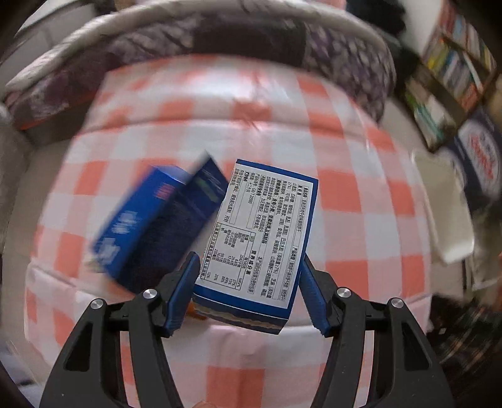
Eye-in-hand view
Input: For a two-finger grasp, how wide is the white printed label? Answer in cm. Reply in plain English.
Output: Somewhere near 5.3 centimetres.
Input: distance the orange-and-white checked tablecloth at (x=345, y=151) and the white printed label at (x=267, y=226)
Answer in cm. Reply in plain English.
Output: I'd say 19.6 centimetres.
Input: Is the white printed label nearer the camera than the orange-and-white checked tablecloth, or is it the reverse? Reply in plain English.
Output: The white printed label, it seems.
